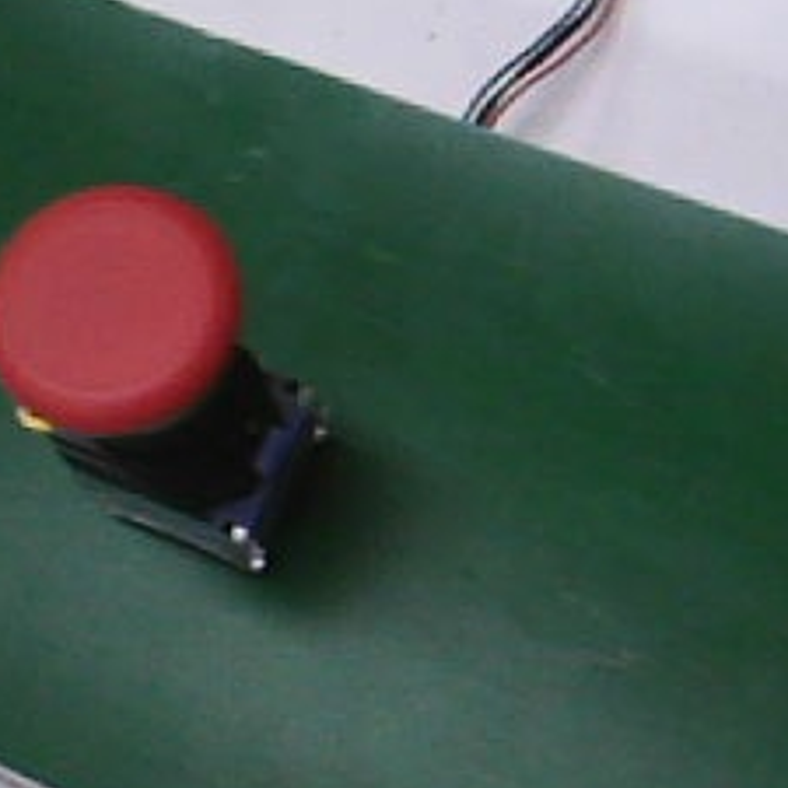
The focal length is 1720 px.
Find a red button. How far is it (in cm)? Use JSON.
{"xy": [113, 292], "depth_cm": 23.3}
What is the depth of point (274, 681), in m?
0.298
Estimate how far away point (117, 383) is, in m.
0.229
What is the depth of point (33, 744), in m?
0.299
